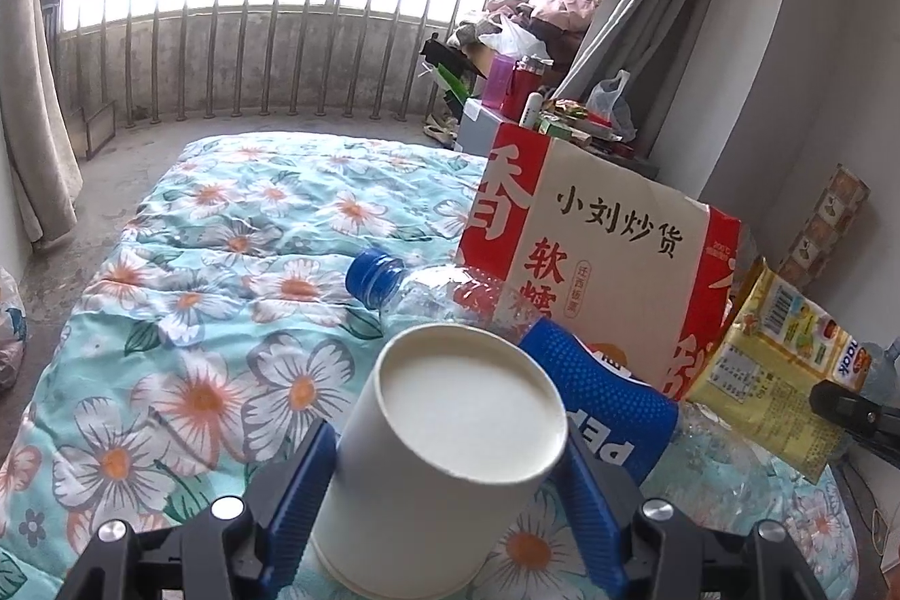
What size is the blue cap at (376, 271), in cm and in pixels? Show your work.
True size ~ 2.9 cm
Opposite edges: (358, 299), (388, 254)
Size in the image = sqrt((388 - 358)**2 + (299 - 254)**2) = 54 px
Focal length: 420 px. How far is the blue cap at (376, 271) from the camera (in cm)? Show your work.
Depth = focal length * true size / size in the image = 420 * 2.9 / 54 = 22.6 cm
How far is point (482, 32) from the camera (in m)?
1.282
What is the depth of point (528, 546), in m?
0.162
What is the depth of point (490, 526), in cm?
9.8
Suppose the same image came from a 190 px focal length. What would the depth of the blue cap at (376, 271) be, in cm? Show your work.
Depth = focal length * true size / size in the image = 190 * 2.9 / 54 = 10.2 cm
